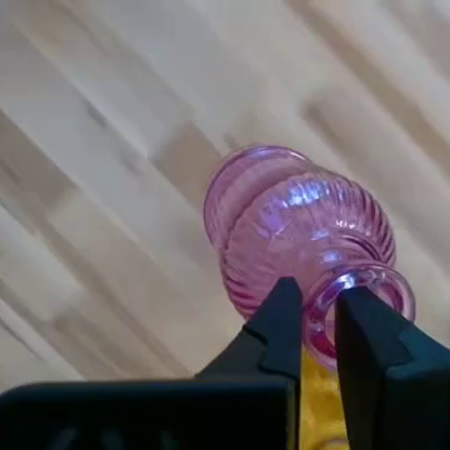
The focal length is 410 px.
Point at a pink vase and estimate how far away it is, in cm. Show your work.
Location: (296, 223)
Opposite edges: (224, 279), (388, 224)
Size in the image = sqrt((388 - 224)^2 + (279 - 224)^2) = 173 px
True size: about 5.7 cm
Distance from the camera = focal length * true size / size in the image = 410 * 5.7 / 173 = 13.5 cm
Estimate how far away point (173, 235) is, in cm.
26.6
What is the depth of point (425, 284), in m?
0.277
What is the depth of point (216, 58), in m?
0.259
